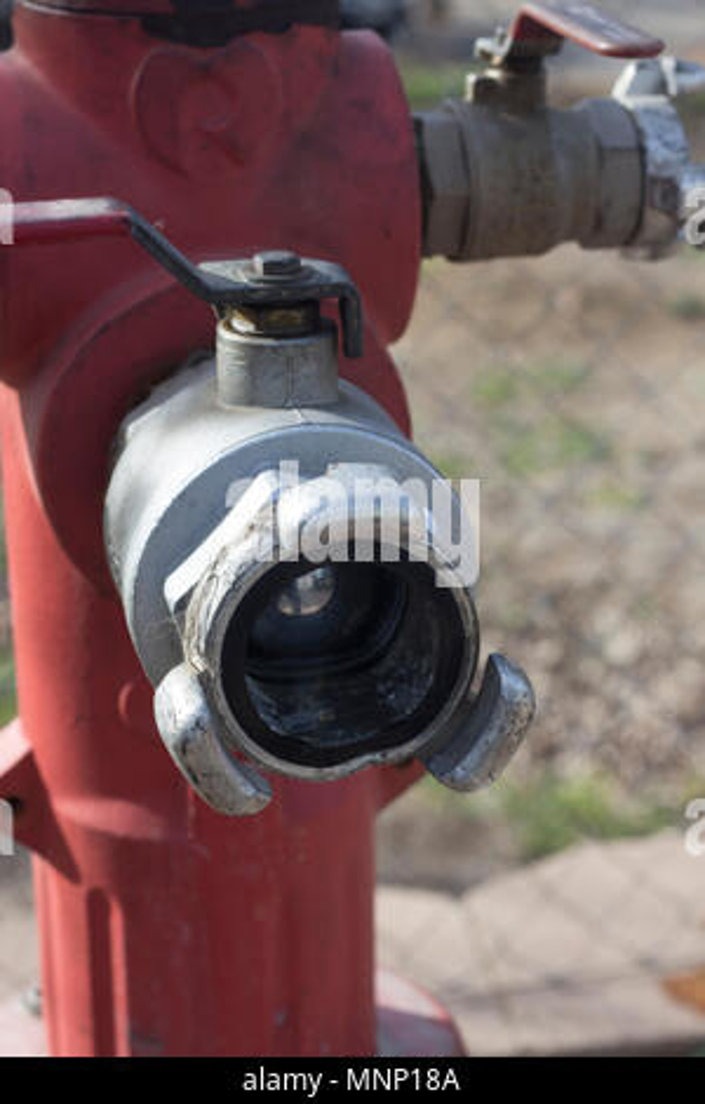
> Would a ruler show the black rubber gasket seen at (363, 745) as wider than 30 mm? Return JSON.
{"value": true}
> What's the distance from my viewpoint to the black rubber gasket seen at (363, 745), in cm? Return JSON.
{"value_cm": 68.3}
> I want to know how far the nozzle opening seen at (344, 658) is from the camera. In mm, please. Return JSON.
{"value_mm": 716}
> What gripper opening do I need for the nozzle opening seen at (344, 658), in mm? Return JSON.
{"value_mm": 74}
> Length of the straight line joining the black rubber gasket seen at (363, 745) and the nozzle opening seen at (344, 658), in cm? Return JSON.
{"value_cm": 4.0}
